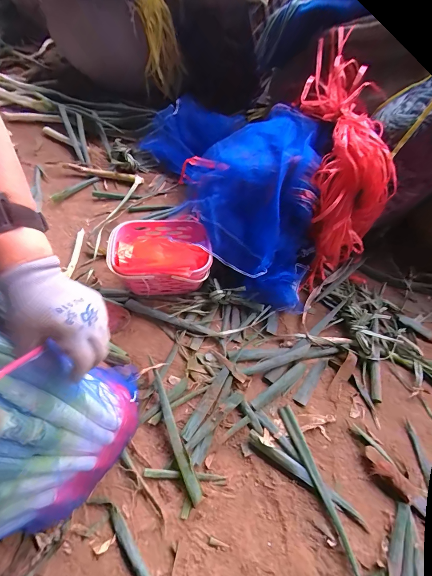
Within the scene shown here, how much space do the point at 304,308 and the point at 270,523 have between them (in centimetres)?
49.6

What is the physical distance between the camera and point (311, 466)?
2.153ft

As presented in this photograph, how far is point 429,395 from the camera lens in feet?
2.38

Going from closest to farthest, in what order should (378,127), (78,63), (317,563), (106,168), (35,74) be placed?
1. (317,563)
2. (378,127)
3. (106,168)
4. (78,63)
5. (35,74)

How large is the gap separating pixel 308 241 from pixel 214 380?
1.523ft

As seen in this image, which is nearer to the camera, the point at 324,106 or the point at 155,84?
the point at 324,106

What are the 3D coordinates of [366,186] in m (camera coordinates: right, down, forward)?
(0.367, -0.247, 0.697)

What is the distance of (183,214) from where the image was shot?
3.001 ft

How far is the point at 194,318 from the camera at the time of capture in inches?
32.56

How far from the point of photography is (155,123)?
3.877 feet

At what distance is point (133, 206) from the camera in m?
1.02

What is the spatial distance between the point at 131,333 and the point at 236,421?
1.189ft

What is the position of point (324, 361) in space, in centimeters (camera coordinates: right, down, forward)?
(29.1, 19.7, 76.7)

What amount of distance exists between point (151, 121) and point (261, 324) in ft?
3.19

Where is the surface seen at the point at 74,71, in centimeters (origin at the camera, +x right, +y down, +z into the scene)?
(-63.4, -96.5, 128.0)

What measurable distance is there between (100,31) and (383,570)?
1.78 m

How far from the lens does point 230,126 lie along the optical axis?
0.93 metres

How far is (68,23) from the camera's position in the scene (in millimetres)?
1129

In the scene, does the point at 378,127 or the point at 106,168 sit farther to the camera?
the point at 106,168

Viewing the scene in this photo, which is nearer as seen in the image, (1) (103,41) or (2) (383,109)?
(2) (383,109)

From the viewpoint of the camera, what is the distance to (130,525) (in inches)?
24.49

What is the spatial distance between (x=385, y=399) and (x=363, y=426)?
9.9cm

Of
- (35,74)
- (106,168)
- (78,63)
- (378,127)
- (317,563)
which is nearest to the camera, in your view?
(317,563)
